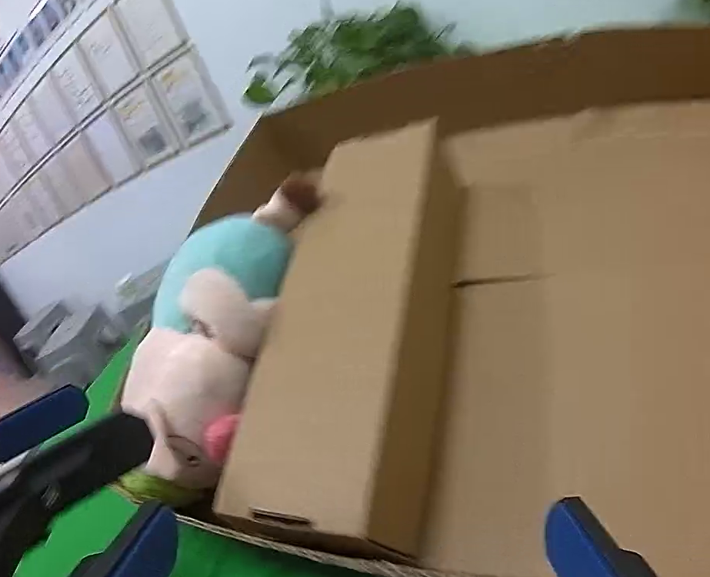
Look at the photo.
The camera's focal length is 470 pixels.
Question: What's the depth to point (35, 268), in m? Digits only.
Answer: 2.60

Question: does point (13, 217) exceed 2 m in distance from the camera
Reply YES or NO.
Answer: YES.

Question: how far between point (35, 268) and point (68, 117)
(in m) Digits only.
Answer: 1.36

